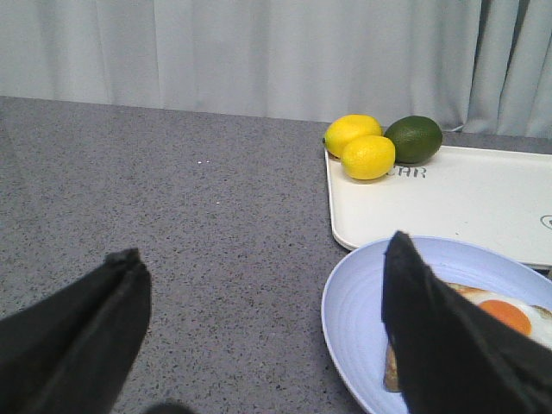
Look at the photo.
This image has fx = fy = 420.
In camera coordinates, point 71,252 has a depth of 41.9 cm.
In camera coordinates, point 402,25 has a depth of 65.7 cm.
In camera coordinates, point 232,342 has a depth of 33.9 cm.
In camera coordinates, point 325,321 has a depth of 32.4 cm.
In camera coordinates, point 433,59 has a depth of 68.6 cm.
